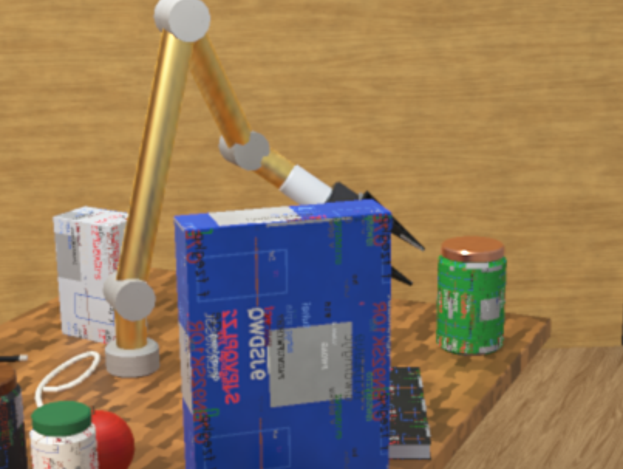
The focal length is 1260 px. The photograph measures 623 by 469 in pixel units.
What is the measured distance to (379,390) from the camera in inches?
48.20

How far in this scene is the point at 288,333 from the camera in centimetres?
118.1

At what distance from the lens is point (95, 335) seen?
5.591 ft

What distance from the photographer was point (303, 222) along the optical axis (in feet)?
3.799

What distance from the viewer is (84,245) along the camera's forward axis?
65.97 inches

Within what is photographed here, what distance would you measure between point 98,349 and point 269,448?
537mm

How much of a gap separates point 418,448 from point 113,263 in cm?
52.8

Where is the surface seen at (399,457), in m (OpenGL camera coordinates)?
(0.095, -0.239, -1.342)

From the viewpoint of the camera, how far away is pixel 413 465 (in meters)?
1.328

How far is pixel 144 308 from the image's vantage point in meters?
1.559

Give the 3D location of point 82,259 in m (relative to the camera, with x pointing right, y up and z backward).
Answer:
(-0.308, -0.033, -1.683)

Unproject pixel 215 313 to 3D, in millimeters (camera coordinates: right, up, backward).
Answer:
(-88, -73, -1155)

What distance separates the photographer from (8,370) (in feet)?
4.172

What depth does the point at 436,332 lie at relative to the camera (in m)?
1.670

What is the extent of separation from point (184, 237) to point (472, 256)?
1.866 feet
